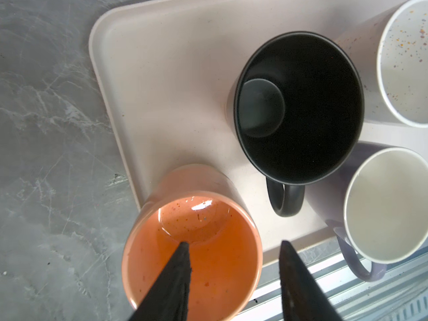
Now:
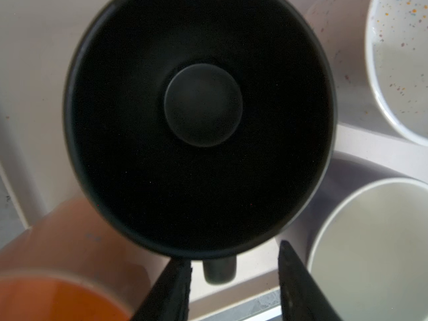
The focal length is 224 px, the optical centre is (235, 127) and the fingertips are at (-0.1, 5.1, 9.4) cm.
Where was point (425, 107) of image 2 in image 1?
[411, 107]
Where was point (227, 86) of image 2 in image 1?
[274, 93]
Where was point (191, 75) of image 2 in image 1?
[250, 86]
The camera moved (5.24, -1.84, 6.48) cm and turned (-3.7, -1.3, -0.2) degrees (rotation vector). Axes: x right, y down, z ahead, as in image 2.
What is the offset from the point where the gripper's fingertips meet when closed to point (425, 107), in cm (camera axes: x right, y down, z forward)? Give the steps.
In image 1: (411, 107)
Lens distortion: small
Without the rotation = (411, 107) rotated by (3.7, 1.3, 0.2) degrees = (421, 92)
Disparity in y = 92 − 107 = -15 px
Pixels from centre = 92 − 127 = -35 px
Depth = (focal length × move down − pixels from centre × move ahead) / disparity = (224 × (-1.84) − (-35) × 6.48) / (-15) = (-412.16 − (-226.8)) / (-15) = -185.36 / (-15) = 12.4 cm
Right of the camera = (x − centre x) × depth / focal length = (425 − 235) × 12.4 / 224 = 10.5 cm
Down from the camera = (y − centre y) × depth / focal length = (107 − 127) × 12.4 / 224 = -1.1 cm
Offset = (right, down, depth) − fingertips = (10.5, -1.1, 12.4) − (-0.1, 5.1, 9.4) = (10.6, -6.2, 3.0) cm
Would the fingertips close on that exact spot? no
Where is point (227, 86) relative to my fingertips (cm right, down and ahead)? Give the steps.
In image 1: (274, 93)
Lens distortion: small
Without the rotation = (274, 93) rotated by (3.7, 1.3, 0.2) degrees = (280, 78)
Disparity in x = 280 − 227 = 53 px
Pixels from centre = 280 − 235 = 45 px
Depth = (focal length × move right − pixels from centre × move ahead) / disparity = (224 × 5.24 − 45 × 6.48) / 53 = (1173.76 − 291.6) / 53 = 882.16 / 53 = 16.6 cm
Right of the camera ≈ -0.5 cm
Down from the camera ≈ -2.8 cm
Offset = (right, down, depth) − fingertips = (-0.5, -2.8, 16.6) − (-0.1, 5.1, 9.4) = (-0.4, -7.9, 7.2) cm
Would the fingertips close on that exact spot? no
